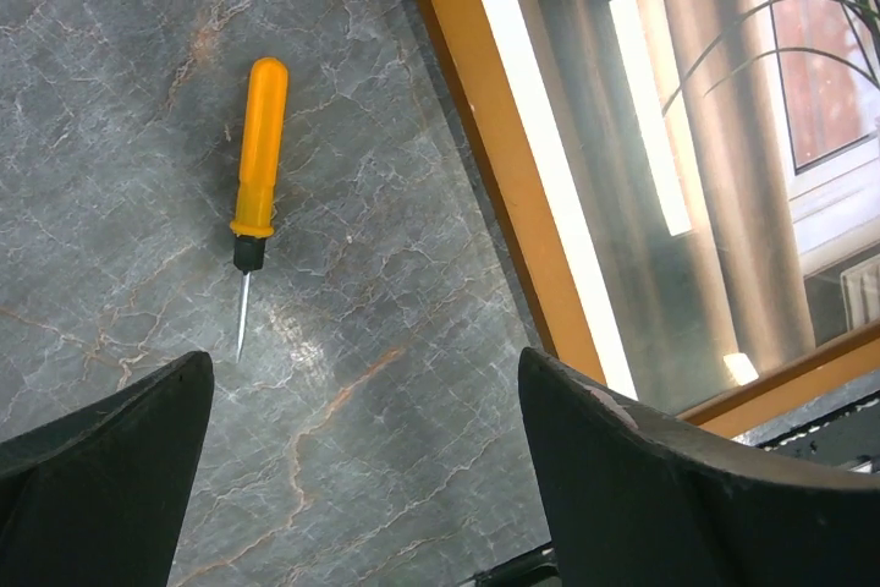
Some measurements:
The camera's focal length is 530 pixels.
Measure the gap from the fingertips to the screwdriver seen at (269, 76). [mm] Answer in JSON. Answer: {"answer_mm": 131}
